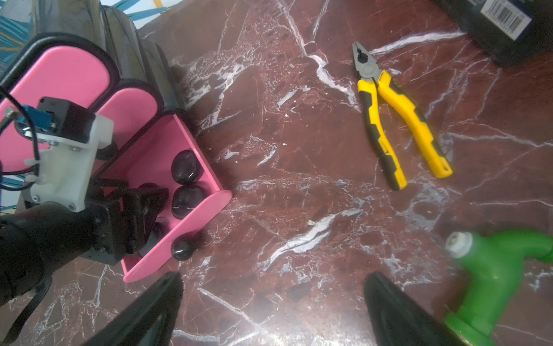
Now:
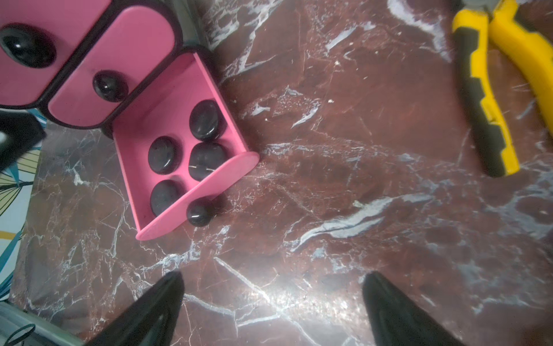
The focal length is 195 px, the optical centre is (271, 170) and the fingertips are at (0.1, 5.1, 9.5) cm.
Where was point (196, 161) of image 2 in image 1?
[178, 203]
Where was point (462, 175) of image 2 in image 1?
[378, 191]
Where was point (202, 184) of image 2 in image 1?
[184, 222]
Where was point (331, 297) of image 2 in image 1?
[298, 305]
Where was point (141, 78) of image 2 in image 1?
[129, 138]
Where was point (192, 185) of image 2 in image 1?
[175, 224]
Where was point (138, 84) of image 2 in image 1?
[125, 143]
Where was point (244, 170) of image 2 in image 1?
[221, 206]
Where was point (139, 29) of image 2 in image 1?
[129, 103]
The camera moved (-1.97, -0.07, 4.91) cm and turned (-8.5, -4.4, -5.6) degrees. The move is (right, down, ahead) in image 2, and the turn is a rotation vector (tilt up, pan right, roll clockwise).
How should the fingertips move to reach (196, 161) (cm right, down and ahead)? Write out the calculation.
In image 1: (178, 203)
Lens distortion: small
Without the rotation = (178, 203) rotated by (8.5, 4.4, 5.6) degrees = (195, 165)
Parallax in y = 165 − 161 = 4 px, too small to triangulate
Depth ≈ 22.5 cm
Right of the camera = (x − centre x) × depth / focal length = (196 − 271) × 22.5 / 195 = -8.7 cm
Down from the camera = (y − centre y) × depth / focal length = (161 − 170) × 22.5 / 195 = -1.0 cm
From the fingertips = (right, down, depth) − fingertips = (-8.7, -1.0, 22.5) − (0.1, 5.1, 9.5) = (-8.8, -6.1, 13.0) cm
Would the fingertips close on that exact spot? no
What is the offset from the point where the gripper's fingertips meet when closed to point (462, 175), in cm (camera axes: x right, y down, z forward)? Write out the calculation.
In image 1: (378, 191)
Lens distortion: small
Without the rotation = (378, 191) rotated by (8.5, 4.4, 5.6) degrees = (396, 174)
Parallax in x = 396 − 462 = -66 px
Pixels from centre = 396 − 271 = 125 px
Depth = (focal length × move right − pixels from centre × move ahead) / parallax = (195 × (-1.97) − 125 × 4.91) / (-66) = (-384.15 − 613.75) / (-66) = -997.9 / (-66) = 15.1 cm
Right of the camera = (x − centre x) × depth / focal length = (462 − 271) × 15.1 / 195 = 14.8 cm
Down from the camera = (y − centre y) × depth / focal length = (175 − 170) × 15.1 / 195 = 0.4 cm
From the fingertips = (right, down, depth) − fingertips = (14.8, 0.4, 15.1) − (0.1, 5.1, 9.5) = (14.7, -4.7, 5.6) cm
Would the fingertips close on that exact spot? no
